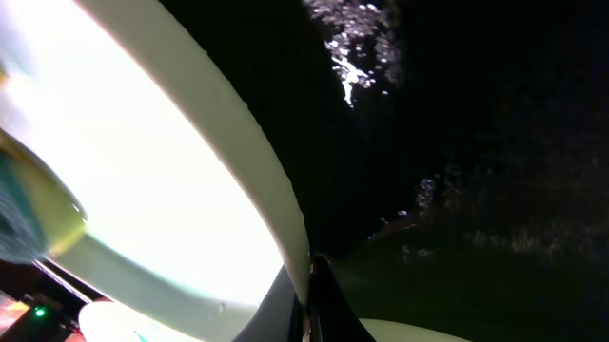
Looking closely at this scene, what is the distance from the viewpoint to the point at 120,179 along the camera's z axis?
0.122m

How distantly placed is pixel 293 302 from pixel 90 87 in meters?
0.085

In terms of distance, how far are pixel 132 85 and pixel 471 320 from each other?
119 mm

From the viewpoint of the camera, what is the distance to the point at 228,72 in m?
0.071

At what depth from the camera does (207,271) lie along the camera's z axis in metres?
0.143

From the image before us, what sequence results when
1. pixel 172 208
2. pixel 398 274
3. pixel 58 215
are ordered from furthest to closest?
pixel 58 215
pixel 172 208
pixel 398 274

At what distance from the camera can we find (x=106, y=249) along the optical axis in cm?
17.6

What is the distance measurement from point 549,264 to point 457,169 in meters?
0.033

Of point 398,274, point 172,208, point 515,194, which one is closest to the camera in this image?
point 515,194

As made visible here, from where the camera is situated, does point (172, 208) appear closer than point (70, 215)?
Yes

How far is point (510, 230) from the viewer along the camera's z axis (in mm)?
66

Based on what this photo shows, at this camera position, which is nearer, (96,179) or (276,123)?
(276,123)

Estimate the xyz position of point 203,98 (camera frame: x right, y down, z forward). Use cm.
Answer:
(-2.0, -1.4, 6.1)

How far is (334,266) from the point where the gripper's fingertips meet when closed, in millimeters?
14

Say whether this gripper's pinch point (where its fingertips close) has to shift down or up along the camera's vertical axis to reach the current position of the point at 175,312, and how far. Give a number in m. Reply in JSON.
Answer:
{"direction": "down", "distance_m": 0.042}

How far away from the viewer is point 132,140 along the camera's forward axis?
101mm

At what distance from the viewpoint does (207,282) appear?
0.495ft

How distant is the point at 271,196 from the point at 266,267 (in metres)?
0.055

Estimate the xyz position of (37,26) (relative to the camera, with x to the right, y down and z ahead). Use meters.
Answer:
(-0.072, -0.039, 0.083)

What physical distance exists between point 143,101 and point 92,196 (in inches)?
3.36

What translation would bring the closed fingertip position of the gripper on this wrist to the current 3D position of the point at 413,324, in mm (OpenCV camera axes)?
(40, 20, 13)

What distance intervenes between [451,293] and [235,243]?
7.4 centimetres

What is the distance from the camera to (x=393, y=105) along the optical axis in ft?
0.201

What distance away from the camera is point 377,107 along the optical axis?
6.3 centimetres

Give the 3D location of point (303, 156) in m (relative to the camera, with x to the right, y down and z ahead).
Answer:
(0.000, -0.003, 0.077)

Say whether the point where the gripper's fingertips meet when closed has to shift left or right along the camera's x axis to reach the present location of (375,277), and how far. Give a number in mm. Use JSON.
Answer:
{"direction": "right", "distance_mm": 23}

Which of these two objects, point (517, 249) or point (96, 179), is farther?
point (96, 179)
